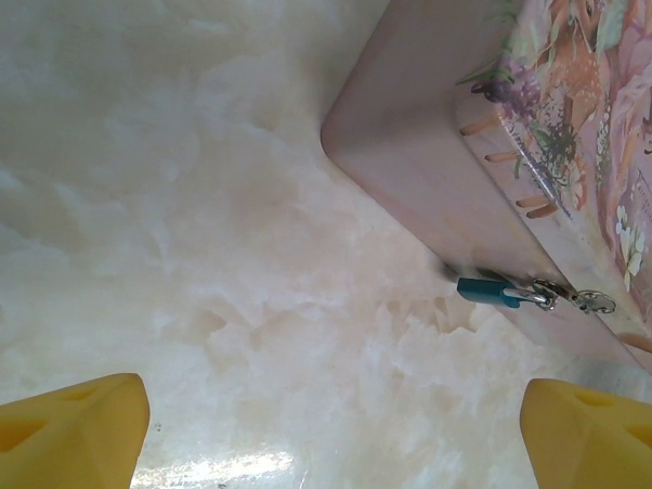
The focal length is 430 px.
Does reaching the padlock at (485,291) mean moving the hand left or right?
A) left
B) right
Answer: B) right
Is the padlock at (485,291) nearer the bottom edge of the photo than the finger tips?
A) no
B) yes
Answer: A) no
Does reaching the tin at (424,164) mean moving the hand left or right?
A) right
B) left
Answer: A) right
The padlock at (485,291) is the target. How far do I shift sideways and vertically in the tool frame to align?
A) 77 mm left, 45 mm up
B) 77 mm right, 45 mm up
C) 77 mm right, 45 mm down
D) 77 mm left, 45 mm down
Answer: C) 77 mm right, 45 mm down
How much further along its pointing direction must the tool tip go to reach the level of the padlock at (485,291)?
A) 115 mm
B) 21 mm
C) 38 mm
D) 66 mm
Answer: A) 115 mm
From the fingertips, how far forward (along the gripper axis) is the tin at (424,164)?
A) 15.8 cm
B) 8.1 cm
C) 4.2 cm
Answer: B) 8.1 cm
